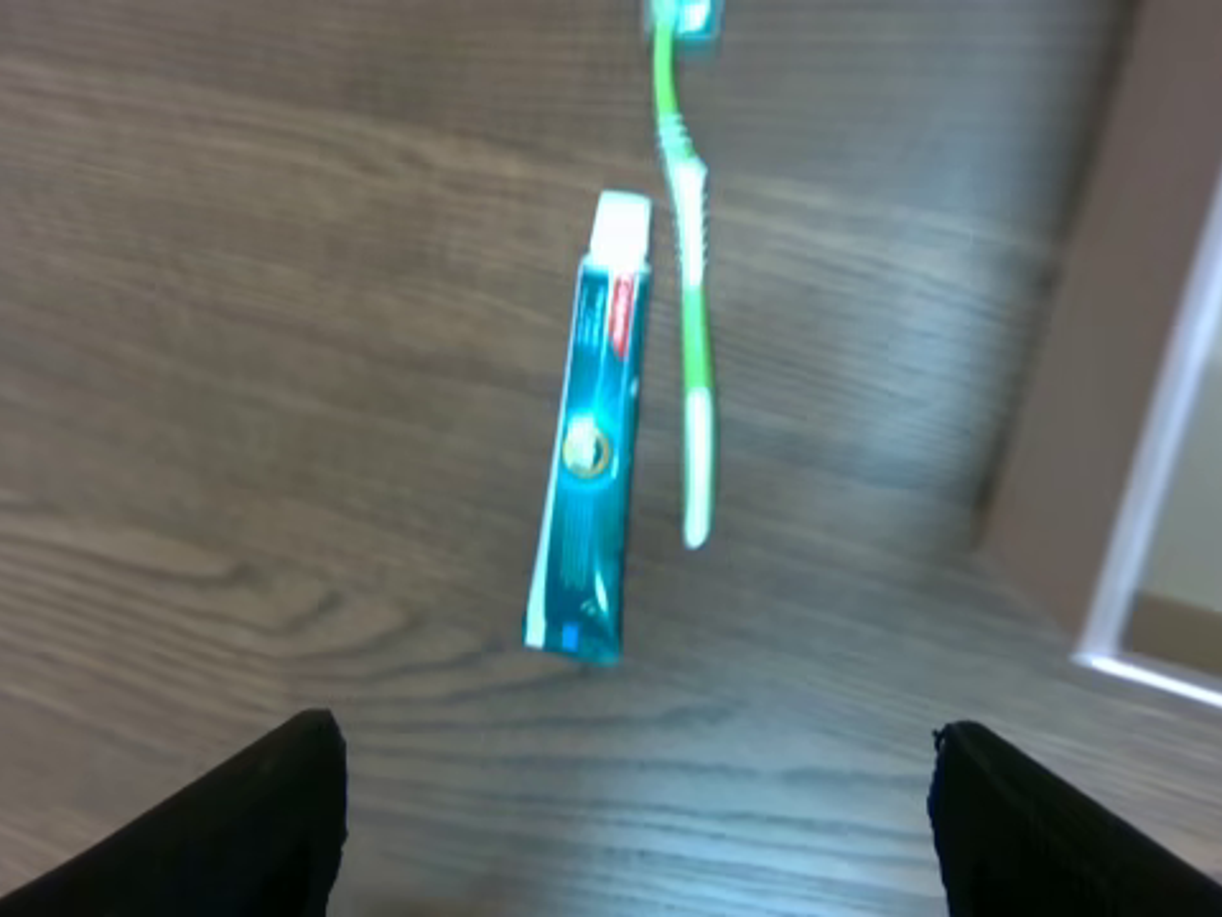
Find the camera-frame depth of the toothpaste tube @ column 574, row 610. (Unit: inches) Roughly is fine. 10 inches
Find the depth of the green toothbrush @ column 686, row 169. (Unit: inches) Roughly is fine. 10 inches
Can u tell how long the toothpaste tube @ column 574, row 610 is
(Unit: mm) 146 millimetres
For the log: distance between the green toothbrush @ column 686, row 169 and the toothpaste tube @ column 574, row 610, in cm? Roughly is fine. 14 centimetres
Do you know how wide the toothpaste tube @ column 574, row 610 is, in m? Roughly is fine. 0.02 metres
